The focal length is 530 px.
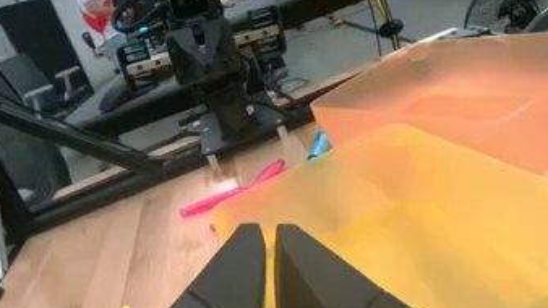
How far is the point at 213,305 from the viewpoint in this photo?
6.9 centimetres

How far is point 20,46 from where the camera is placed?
4440 mm

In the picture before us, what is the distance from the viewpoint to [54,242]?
70.8 cm

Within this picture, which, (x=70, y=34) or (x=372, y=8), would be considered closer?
(x=372, y=8)

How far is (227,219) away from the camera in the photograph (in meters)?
0.448

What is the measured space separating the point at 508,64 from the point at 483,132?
22.5 centimetres

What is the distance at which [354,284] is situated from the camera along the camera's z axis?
0.256ft

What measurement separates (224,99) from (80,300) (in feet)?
1.105

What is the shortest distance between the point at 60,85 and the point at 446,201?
4890 mm

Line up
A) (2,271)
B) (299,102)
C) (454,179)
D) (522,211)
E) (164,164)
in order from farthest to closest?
(299,102) → (164,164) → (2,271) → (454,179) → (522,211)

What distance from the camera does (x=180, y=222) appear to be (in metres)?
0.612

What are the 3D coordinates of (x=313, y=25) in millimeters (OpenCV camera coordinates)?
(82, -277, 1149)

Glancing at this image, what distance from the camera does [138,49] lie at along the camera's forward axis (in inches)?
22.36

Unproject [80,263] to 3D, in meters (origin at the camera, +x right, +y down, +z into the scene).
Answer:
(-0.235, 0.132, 0.613)

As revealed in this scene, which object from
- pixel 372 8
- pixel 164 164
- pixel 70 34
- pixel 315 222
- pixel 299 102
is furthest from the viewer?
pixel 70 34

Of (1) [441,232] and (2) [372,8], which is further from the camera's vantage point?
(2) [372,8]

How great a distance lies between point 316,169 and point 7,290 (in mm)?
425

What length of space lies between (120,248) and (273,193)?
247 millimetres

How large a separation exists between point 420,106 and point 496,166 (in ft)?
1.070

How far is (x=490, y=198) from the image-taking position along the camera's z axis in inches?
15.29

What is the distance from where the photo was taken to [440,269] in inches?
15.15

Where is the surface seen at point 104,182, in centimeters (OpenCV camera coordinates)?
(-26.9, 4.5, 81.0)

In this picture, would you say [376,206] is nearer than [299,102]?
Yes
